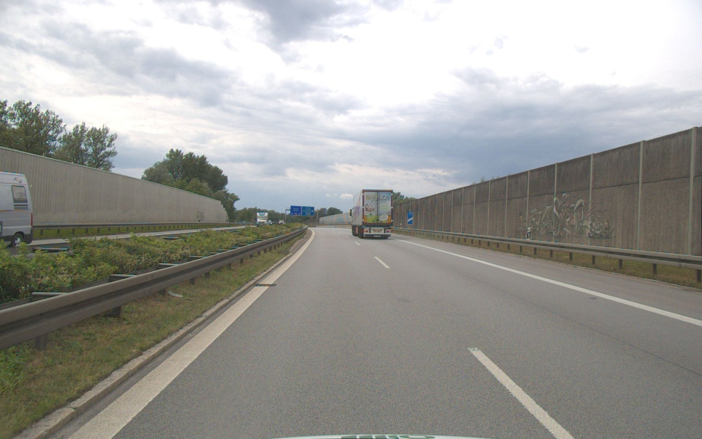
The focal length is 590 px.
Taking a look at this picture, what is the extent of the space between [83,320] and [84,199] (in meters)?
38.8

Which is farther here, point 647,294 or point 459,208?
point 459,208

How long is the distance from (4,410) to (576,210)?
996 inches

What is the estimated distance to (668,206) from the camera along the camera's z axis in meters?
19.1

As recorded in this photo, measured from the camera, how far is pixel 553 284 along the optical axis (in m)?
14.6

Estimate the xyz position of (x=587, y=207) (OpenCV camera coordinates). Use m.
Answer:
(9.87, -0.32, 25.31)

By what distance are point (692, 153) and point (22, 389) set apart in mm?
18759

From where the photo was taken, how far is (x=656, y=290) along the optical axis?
44.2ft

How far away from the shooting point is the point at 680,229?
18.4 metres

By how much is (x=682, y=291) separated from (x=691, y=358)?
745 cm

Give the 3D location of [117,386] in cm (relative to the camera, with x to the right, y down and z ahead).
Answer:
(-214, 145, 530)

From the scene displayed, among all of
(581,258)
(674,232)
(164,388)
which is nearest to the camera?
(164,388)

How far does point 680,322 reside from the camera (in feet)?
30.2

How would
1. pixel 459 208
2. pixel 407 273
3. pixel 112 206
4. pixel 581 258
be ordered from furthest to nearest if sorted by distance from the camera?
pixel 459 208 > pixel 112 206 > pixel 581 258 > pixel 407 273

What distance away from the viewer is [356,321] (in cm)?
902

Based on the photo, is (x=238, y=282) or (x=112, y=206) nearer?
(x=238, y=282)

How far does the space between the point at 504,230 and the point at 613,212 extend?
14.4 m

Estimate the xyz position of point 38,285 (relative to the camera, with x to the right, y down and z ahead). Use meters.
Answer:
(-3.26, 0.68, 6.05)

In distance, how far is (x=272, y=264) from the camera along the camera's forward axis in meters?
18.9

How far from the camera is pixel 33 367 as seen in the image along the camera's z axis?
5.31m

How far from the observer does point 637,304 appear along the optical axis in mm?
11112

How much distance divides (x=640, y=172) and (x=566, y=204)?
6513mm

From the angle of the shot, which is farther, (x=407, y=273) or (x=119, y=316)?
(x=407, y=273)
